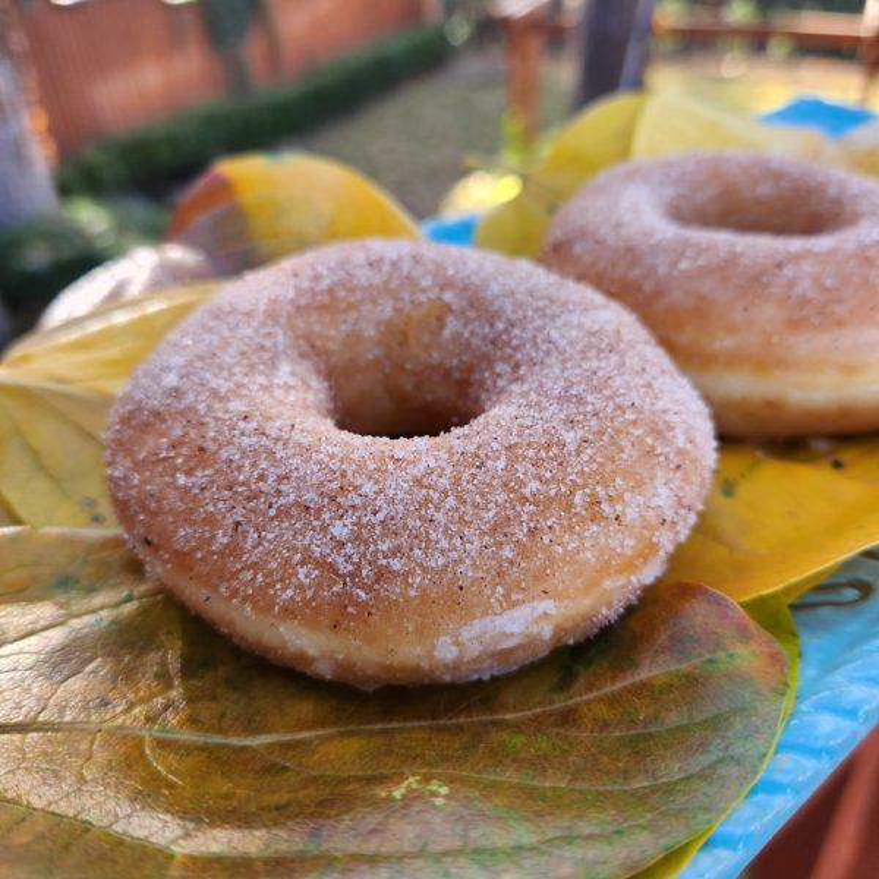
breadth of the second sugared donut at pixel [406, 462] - 9.1 cm
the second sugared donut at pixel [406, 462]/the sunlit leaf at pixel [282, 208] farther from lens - the sunlit leaf
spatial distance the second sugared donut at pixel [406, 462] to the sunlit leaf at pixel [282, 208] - 12.5 cm
